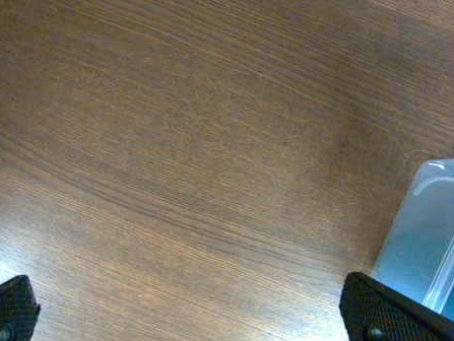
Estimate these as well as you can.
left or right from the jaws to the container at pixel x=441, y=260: right
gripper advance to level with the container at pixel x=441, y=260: 3.7 inches
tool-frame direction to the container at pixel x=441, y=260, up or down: down
